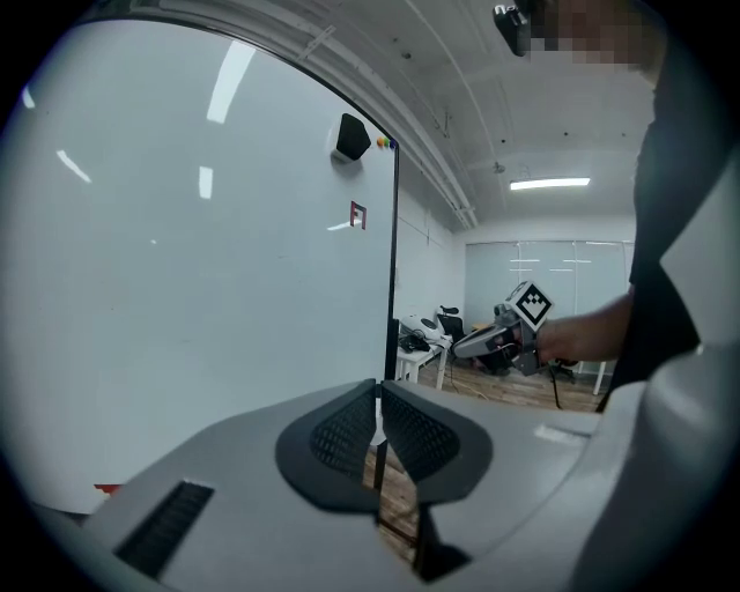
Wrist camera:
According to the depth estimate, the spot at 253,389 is 0.22 meters from the camera.
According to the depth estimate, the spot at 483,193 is 2.89 meters from the camera.
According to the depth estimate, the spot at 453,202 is 2.44 meters from the camera.
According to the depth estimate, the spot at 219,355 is 0.19 meters from the camera.
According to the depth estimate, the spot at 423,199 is 2.50 meters from the camera.
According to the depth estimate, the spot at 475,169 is 2.26 meters from the camera.
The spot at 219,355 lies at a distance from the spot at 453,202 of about 3.12 meters.
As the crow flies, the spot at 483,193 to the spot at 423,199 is 1.58 meters.
